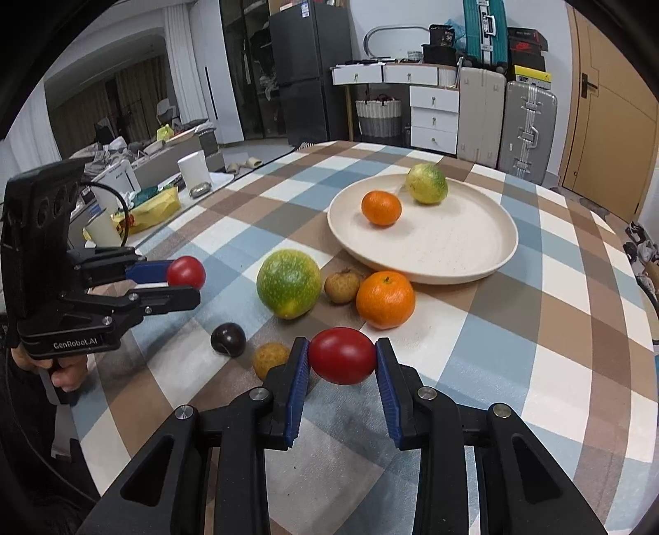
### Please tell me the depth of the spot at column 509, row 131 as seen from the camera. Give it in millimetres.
Around 1099 millimeters.

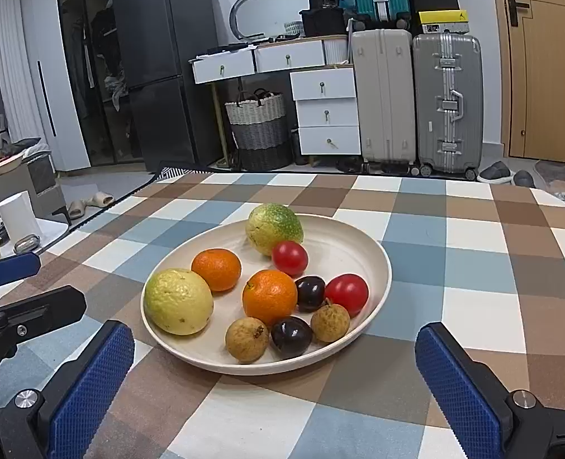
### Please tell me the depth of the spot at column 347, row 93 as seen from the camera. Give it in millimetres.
Around 1633 millimeters.

